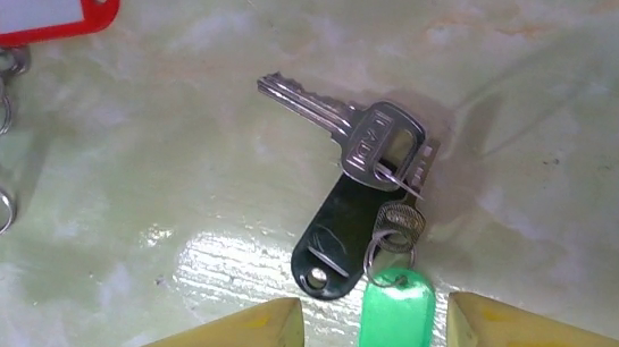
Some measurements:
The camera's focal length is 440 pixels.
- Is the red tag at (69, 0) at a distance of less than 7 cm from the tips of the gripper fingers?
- No.
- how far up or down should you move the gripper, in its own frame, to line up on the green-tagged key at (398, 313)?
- Down: 3.1 cm.
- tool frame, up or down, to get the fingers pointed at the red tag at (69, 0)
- Up.
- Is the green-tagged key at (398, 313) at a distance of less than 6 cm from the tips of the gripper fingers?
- Yes.
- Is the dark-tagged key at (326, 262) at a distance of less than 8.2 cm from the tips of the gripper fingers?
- Yes.
